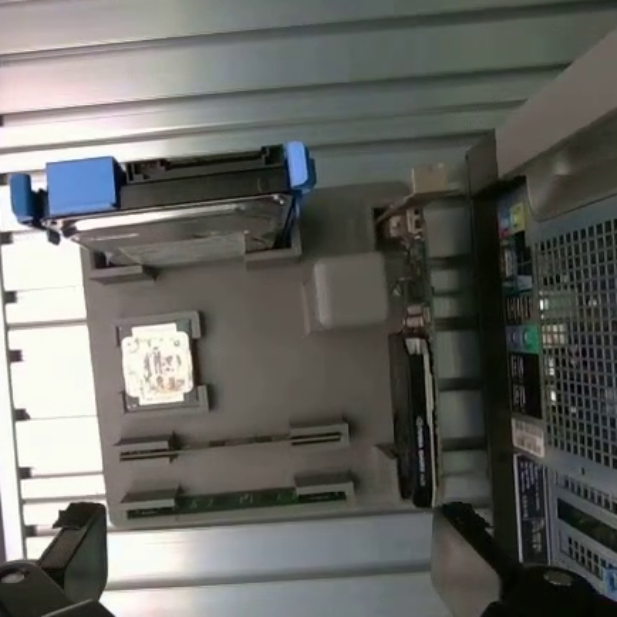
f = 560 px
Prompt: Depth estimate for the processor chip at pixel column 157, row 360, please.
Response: ~34.6 centimeters

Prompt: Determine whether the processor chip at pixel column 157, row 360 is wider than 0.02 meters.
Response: yes

